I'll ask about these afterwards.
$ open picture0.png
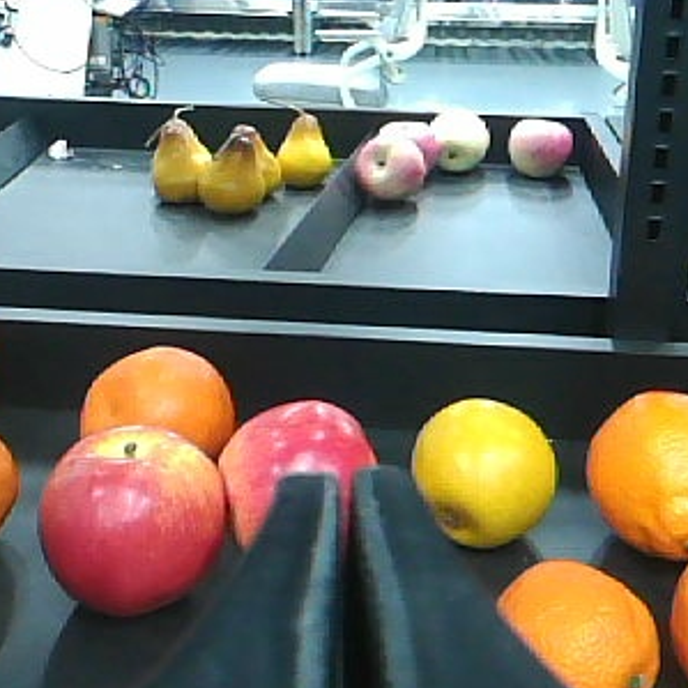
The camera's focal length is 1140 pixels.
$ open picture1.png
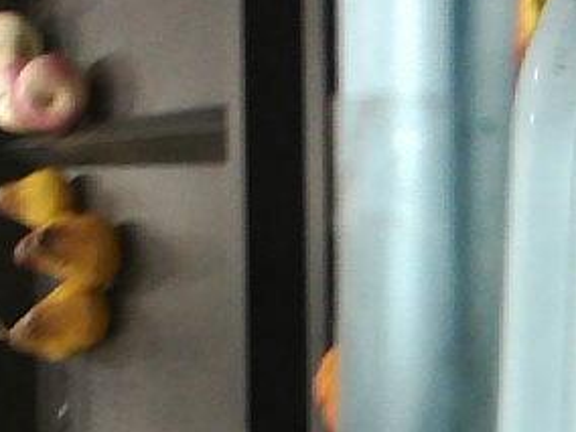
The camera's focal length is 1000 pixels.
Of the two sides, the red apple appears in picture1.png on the left.
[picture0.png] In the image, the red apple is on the left.
